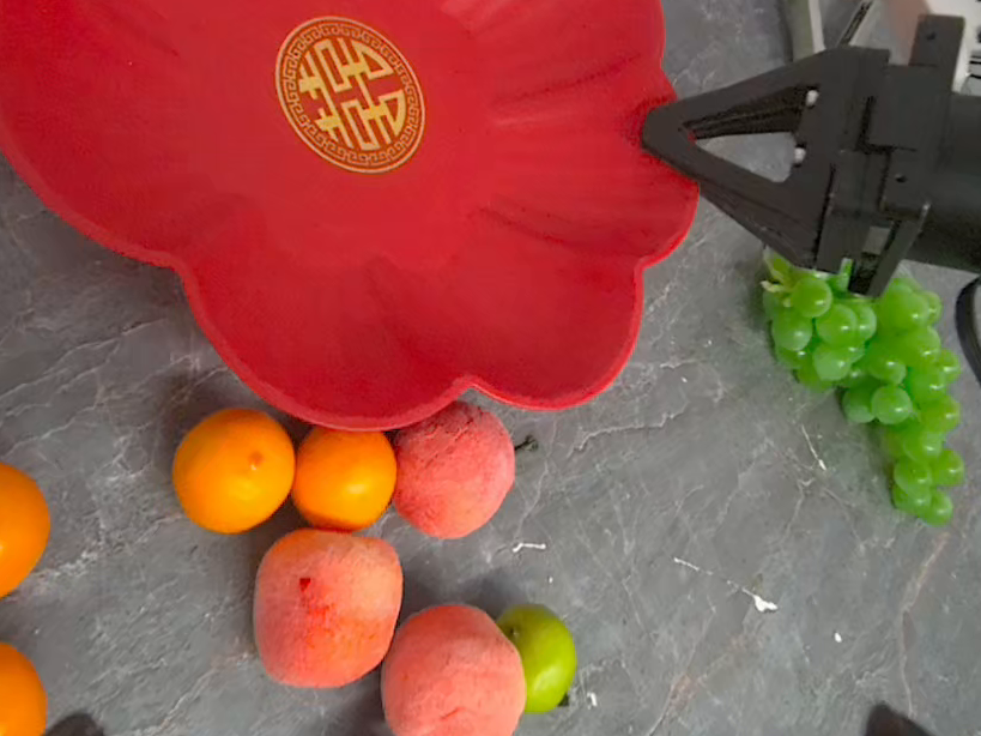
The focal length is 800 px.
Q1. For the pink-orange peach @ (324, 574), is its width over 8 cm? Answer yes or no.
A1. no

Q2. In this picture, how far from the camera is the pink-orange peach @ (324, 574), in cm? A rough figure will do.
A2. 22 cm

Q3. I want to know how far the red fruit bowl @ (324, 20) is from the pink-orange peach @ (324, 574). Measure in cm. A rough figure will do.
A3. 19 cm

